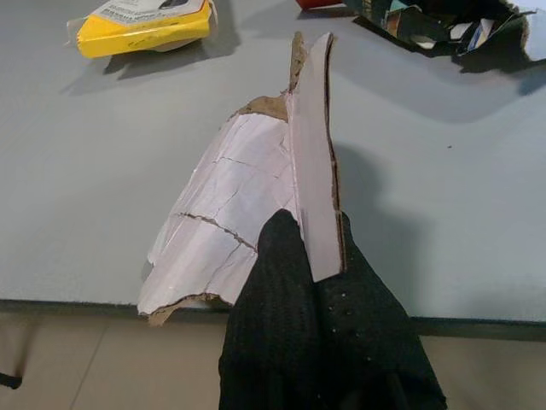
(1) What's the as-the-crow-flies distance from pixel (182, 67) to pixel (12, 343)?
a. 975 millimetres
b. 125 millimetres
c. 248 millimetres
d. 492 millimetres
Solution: a.
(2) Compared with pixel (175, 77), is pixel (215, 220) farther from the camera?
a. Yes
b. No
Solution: b.
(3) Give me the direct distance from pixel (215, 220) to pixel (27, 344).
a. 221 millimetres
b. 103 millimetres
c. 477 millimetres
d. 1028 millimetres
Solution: d.
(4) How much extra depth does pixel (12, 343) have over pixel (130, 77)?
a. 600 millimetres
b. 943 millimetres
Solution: a.
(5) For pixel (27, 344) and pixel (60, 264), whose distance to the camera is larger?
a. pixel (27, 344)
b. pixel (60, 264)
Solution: a.
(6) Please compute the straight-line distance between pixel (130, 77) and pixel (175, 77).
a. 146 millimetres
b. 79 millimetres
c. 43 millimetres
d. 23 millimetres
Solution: c.
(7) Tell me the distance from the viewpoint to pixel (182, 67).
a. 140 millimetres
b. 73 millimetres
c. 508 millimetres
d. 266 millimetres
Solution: d.
